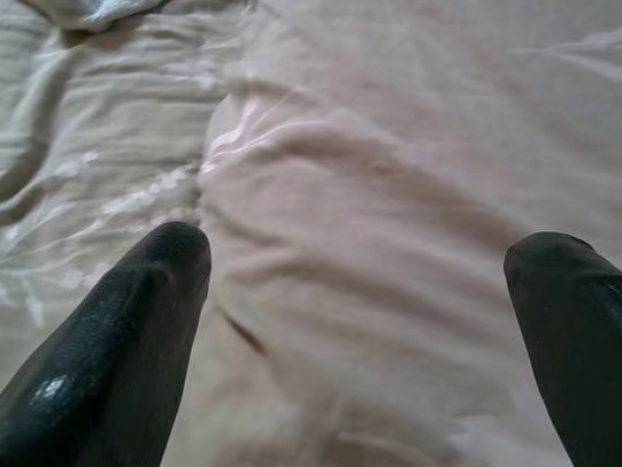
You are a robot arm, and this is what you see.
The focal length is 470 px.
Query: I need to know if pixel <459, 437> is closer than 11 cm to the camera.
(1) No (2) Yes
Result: (1)
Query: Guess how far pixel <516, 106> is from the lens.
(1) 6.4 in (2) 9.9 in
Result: (2)
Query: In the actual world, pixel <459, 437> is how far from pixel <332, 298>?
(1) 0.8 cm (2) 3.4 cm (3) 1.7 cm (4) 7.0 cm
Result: (4)
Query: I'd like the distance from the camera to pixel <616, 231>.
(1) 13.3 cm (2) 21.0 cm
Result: (2)
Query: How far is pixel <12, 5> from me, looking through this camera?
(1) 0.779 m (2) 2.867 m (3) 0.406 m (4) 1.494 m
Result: (3)
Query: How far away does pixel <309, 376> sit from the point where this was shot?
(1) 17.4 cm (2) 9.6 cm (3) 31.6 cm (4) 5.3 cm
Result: (1)
